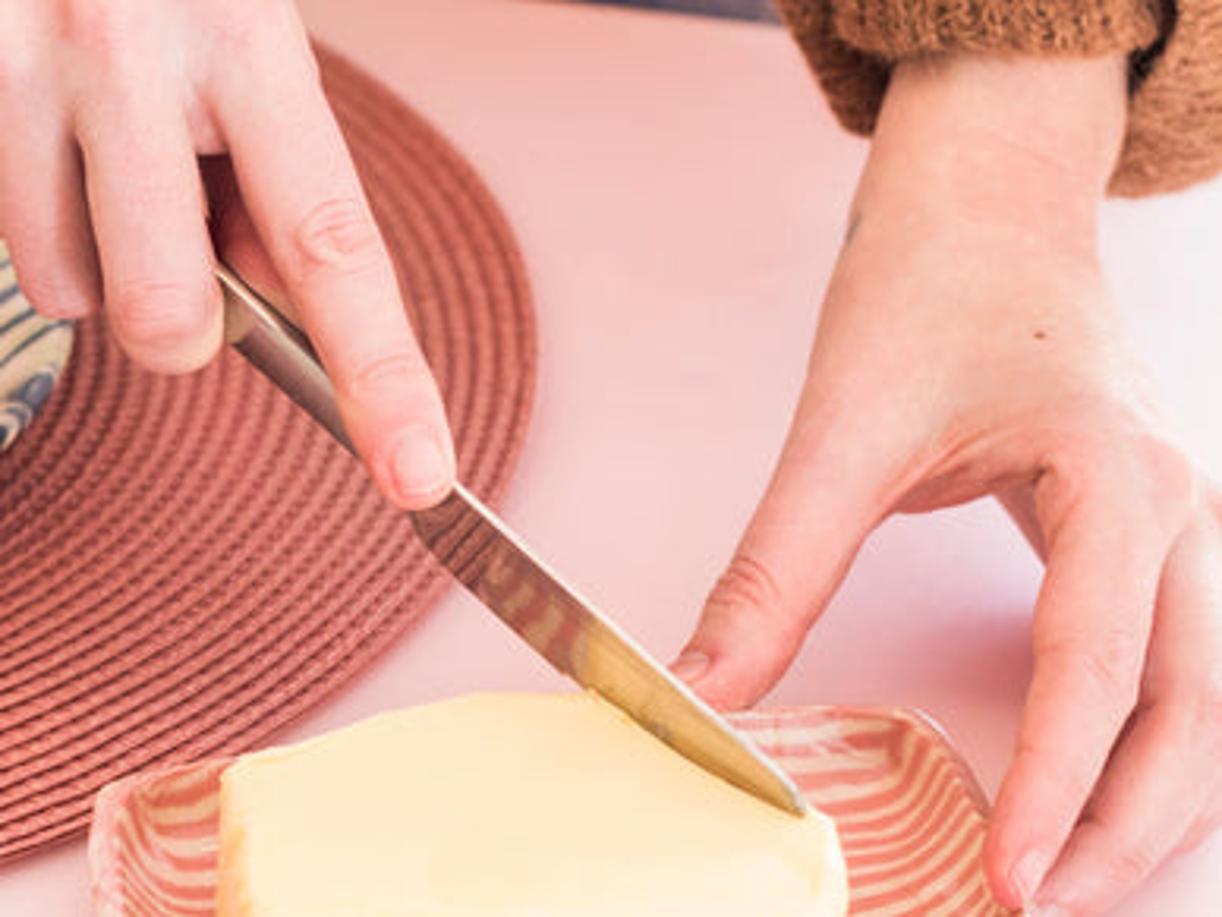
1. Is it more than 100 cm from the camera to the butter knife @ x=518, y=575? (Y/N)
N
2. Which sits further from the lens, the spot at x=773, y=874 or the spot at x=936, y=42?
the spot at x=936, y=42
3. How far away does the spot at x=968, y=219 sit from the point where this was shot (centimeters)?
77.6 cm
